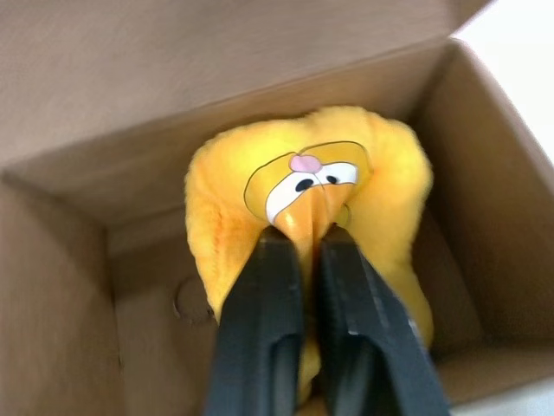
am i right that point column 169, row 303 is further from camera than point column 22, row 289
Reply YES or NO. -> YES
Depth to point column 224, row 237, please. -> Approx. 9.7 centimetres
Point column 365, row 32 and point column 169, row 303: distance? -> Approx. 11.6 centimetres
In the actual world, point column 419, row 55 is how far from point column 337, row 136? -> Approx. 3.2 centimetres
distance from camera to point column 337, row 136? -> Approx. 9.5 centimetres
What is the distance between the camera and point column 419, row 55? -> Approx. 9.5 centimetres
Point column 365, row 32: less than 4 centimetres from camera? Reply YES or NO. -> NO
Tell me how far into the scene point column 240, row 238 sits, measured from the camera. -> Approx. 9.6 centimetres
